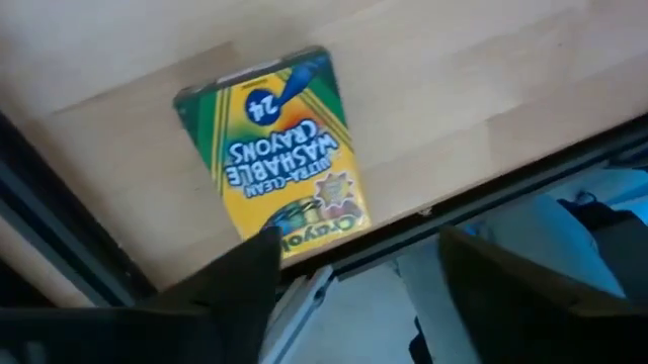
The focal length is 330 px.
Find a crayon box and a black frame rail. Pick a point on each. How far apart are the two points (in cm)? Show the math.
Crayon box: at (278, 152), depth ≈ 16.0 cm
Black frame rail: at (61, 233), depth ≈ 17.0 cm
Difference across the image ≈ 12.3 cm
Depth difference = 17.0 - 16.0 = 1.0 cm
Total distance = √(difference across the image² + depth difference²) = √(12.3² + 1.0²) = 12.3 cm
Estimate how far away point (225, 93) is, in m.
0.14
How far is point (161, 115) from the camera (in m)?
0.17
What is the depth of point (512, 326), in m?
0.07
